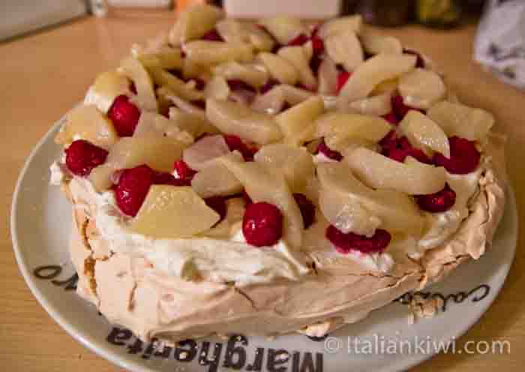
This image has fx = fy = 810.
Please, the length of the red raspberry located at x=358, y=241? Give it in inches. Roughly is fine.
1 inch
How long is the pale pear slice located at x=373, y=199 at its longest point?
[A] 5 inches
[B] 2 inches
[B]
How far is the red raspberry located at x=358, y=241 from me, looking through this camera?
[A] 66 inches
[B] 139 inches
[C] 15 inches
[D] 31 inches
[C]
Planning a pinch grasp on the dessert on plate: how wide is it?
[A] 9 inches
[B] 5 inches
[A]
